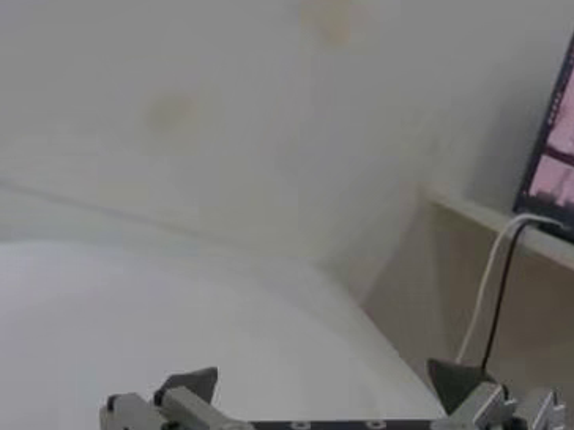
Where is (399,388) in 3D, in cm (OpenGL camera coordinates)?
(10.0, -15.4, -44.8)

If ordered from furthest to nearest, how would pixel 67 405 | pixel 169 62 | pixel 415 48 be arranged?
pixel 415 48 > pixel 169 62 > pixel 67 405

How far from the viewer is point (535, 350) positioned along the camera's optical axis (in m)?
0.92

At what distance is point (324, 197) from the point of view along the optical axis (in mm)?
760

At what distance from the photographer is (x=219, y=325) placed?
432mm

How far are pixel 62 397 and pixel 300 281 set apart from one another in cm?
41.3

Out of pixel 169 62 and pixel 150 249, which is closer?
pixel 150 249

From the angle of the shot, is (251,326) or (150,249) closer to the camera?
(251,326)

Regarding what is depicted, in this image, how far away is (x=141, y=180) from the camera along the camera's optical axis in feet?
2.26

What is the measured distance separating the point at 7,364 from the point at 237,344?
17.0cm

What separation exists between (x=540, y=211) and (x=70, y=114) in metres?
0.65

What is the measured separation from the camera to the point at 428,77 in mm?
760

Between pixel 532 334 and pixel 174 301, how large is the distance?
2.389ft

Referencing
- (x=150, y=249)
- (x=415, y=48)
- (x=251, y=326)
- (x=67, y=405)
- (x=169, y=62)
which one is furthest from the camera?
(x=415, y=48)

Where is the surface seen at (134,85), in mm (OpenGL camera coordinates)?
(-189, 160, -667)

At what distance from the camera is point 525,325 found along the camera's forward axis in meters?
0.90

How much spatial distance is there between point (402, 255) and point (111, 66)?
49.3 centimetres

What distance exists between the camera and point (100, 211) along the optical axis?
67.1cm

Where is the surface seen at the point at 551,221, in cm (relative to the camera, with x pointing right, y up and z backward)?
(33.0, -0.8, -63.7)

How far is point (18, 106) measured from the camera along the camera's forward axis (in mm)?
638

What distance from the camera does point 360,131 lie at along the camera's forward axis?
0.75 m

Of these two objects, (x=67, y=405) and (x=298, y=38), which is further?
(x=298, y=38)

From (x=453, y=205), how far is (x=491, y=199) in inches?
5.07
